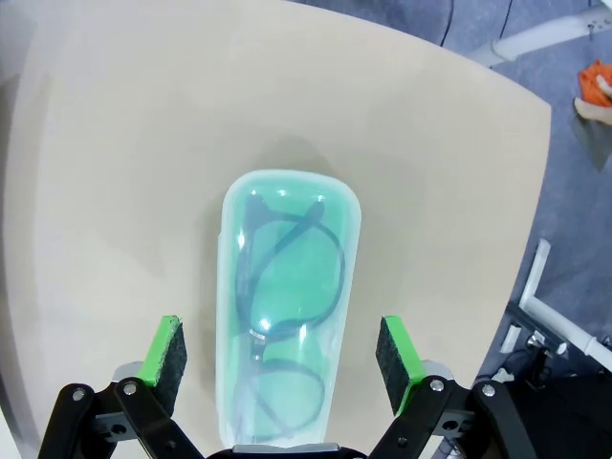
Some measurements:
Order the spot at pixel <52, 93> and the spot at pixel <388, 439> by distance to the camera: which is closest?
the spot at pixel <388, 439>
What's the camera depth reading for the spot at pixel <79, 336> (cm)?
approximately 17.9 cm
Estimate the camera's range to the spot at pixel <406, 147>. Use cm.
approximately 17.0 cm
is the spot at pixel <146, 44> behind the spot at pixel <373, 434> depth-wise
no
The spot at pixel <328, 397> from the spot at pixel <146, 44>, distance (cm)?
approximately 21.2 cm
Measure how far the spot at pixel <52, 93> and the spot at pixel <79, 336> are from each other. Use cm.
approximately 14.7 cm
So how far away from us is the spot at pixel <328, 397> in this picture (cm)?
approximately 17.6 cm
